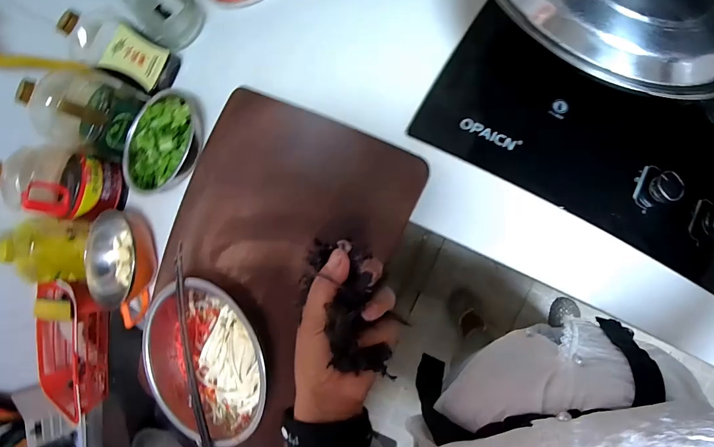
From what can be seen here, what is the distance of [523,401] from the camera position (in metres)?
0.263

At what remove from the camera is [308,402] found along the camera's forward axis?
0.270 m

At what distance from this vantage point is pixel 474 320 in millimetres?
1157

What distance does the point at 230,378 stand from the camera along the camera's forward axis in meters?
0.458

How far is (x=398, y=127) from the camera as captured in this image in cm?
51.3

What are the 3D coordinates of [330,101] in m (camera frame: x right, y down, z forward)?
(-0.044, -0.165, 0.541)

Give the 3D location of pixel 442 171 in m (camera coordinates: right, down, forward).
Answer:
(0.104, -0.064, 0.491)

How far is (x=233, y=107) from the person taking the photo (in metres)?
0.582

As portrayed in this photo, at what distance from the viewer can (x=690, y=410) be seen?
0.519ft

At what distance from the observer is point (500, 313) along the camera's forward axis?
114.9 centimetres

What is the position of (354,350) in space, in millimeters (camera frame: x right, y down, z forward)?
(-4, 84, 266)

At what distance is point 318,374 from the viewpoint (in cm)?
26.7
